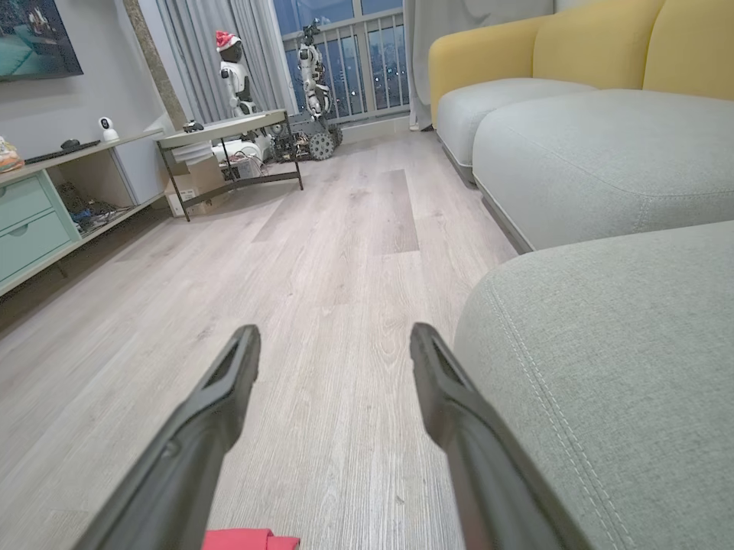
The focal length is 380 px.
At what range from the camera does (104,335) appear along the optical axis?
3.784 ft

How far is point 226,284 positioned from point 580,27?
1.950 metres

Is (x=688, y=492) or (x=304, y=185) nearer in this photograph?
(x=688, y=492)

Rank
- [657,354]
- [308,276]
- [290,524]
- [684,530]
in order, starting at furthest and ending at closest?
[308,276] → [290,524] → [657,354] → [684,530]

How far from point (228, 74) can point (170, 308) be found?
251.4 cm

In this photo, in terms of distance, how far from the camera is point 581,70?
5.995 ft

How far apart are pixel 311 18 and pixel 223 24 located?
2.663 feet

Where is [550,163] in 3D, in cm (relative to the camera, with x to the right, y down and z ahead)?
(40.3, -24.7, 87.9)

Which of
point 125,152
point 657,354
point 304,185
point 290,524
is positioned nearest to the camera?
point 657,354

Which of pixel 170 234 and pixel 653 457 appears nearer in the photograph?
pixel 653 457

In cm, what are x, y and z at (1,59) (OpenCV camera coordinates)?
(-169.5, -100.5, 156.3)

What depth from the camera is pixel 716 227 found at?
17.87 inches

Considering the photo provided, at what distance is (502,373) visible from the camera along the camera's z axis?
35.8 cm

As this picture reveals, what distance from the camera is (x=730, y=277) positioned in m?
0.350

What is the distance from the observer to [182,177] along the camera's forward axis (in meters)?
2.093

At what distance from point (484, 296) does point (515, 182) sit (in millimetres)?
714

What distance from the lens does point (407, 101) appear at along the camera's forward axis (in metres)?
3.714

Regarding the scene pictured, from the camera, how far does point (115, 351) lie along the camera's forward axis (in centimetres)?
107.0

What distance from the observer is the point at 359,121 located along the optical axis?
12.303ft

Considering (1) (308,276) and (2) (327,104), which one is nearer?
(1) (308,276)

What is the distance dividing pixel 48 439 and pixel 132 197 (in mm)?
1501

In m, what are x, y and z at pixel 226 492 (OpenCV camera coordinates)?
(-0.238, 0.371, 0.624)

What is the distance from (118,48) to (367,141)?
6.601 ft
